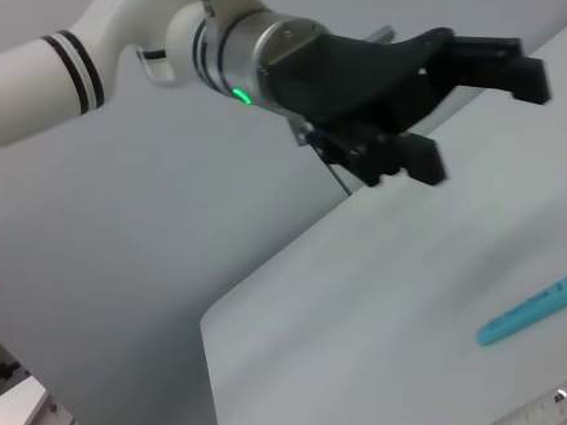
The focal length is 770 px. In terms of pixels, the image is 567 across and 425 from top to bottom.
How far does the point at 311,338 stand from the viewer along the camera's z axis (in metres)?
0.637

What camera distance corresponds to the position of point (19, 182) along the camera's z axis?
2.712ft

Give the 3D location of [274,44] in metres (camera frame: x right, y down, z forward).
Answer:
(-0.005, -0.101, 0.464)

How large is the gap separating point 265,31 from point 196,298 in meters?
0.476

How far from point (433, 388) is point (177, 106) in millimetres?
477

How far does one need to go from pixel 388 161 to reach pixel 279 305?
350mm

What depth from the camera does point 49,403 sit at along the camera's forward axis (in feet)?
6.011

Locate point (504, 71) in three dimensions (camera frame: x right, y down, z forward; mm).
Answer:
(122, -78, 419)

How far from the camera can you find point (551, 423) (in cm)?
38.1

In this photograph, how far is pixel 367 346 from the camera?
22.28 inches

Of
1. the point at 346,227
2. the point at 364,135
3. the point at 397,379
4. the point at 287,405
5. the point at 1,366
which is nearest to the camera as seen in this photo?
the point at 364,135

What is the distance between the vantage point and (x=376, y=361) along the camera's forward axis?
1.767ft

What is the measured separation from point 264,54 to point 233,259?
44.8cm

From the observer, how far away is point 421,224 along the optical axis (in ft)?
2.237

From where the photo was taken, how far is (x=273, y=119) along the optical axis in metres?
0.861

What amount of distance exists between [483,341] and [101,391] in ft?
1.781

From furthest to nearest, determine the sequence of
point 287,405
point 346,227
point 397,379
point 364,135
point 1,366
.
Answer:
point 1,366 → point 346,227 → point 287,405 → point 397,379 → point 364,135

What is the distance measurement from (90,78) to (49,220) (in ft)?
1.141

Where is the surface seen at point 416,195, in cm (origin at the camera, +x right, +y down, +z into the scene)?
(13.0, -1.7, 74.9)

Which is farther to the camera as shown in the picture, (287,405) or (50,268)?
(50,268)

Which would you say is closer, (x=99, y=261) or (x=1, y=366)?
(x=99, y=261)

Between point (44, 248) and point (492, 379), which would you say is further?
point (44, 248)

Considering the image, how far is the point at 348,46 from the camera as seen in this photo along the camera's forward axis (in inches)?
17.91
